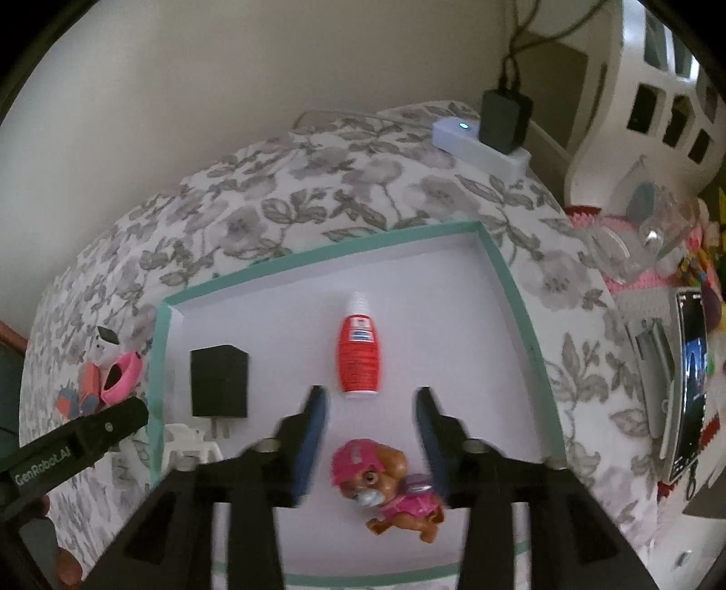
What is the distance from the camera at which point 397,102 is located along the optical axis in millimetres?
361

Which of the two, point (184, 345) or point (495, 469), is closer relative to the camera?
point (495, 469)

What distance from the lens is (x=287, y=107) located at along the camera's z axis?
34.0 centimetres

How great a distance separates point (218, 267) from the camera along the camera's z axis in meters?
0.250

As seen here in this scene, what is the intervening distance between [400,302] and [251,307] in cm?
12.3

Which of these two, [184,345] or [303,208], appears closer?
[184,345]

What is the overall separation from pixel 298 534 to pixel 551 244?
0.312 meters

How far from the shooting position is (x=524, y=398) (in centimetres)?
16.2

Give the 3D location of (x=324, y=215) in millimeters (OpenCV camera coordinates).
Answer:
(-42, -101, 256)

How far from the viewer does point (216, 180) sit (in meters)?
0.328

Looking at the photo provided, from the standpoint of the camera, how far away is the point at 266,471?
0.210 ft

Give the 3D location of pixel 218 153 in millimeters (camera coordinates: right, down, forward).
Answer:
(-260, -291, 375)

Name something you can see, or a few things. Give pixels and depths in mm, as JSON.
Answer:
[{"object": "pink toy pup", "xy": [390, 488], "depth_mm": 128}]

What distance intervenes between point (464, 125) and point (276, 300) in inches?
11.11

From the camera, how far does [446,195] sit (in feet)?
0.809

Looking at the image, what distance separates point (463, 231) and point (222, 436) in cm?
24.4

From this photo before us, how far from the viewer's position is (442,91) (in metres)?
0.345
